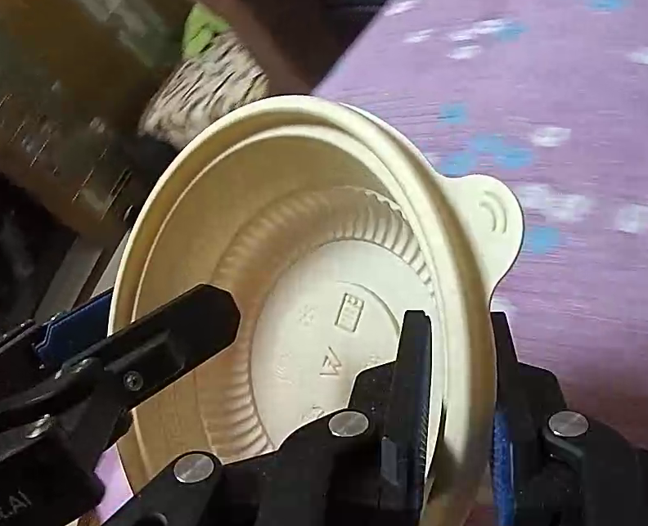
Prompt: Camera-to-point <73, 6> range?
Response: 102.2 in

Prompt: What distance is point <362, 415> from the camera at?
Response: 3.4 in

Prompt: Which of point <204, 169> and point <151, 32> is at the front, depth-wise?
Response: Point <204, 169>

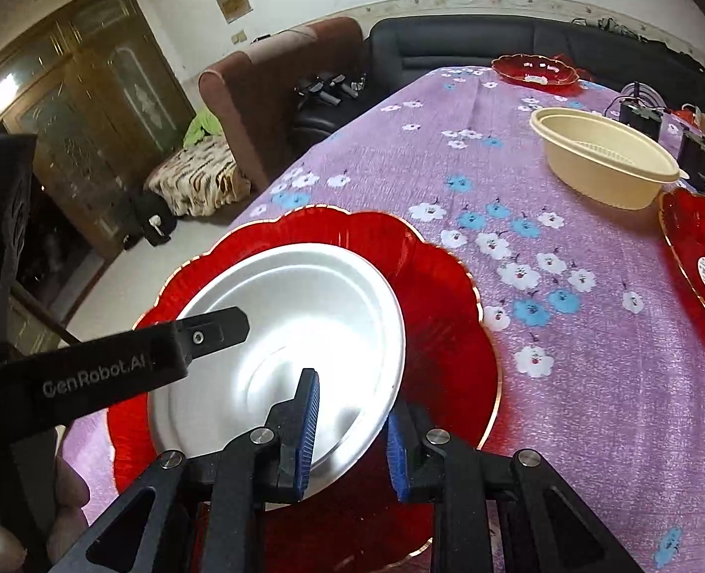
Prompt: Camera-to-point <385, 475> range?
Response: 4.4 in

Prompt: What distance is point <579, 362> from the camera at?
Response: 4.9 in

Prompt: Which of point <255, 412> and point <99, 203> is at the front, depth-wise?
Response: Point <255, 412>

